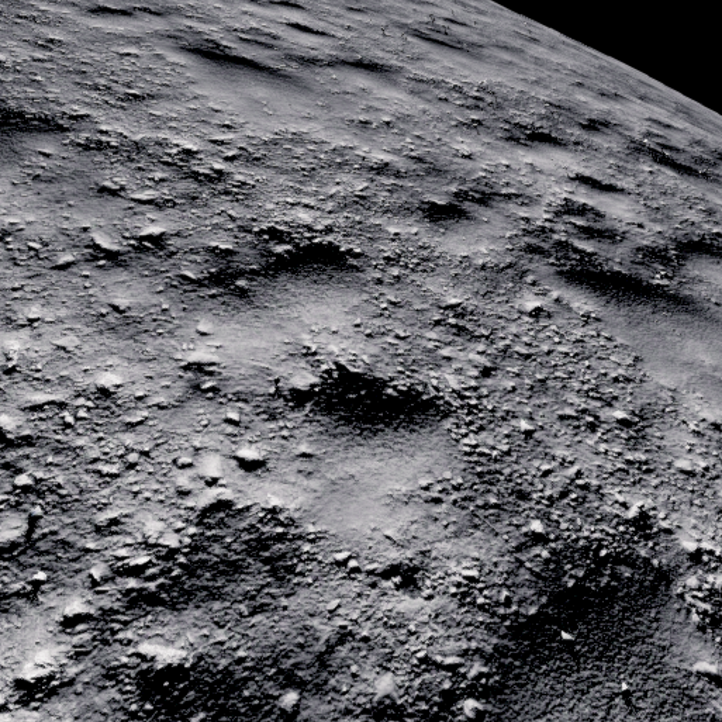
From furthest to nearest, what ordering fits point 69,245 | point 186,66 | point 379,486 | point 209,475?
point 186,66, point 69,245, point 379,486, point 209,475

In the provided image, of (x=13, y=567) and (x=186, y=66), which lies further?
(x=186, y=66)

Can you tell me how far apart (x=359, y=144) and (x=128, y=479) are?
334cm

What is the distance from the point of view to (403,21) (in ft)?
24.4

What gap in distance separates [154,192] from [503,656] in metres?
2.92

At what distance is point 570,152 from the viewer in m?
5.24

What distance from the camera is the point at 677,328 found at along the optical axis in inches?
125

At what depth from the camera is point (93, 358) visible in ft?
6.12

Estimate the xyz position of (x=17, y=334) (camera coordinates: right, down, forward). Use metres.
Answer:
(-1.43, -0.11, 1.85)

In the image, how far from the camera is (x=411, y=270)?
9.31 feet

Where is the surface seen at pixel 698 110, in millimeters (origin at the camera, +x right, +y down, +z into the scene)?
(8090, -6000, 10929)

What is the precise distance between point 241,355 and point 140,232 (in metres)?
1.02

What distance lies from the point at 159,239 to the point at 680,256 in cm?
421

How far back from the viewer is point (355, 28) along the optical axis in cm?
640

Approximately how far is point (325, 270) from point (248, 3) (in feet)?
17.9

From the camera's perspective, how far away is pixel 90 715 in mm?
1158

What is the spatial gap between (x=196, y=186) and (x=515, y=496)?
2585 millimetres

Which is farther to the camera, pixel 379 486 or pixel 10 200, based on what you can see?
pixel 10 200

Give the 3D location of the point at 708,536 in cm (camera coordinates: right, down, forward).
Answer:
(155, 79, 204)

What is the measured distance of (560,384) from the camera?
8.12 feet

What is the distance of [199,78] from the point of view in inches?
157

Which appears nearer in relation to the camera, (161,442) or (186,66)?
(161,442)

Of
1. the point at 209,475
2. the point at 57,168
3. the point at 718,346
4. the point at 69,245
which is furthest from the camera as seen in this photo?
the point at 718,346
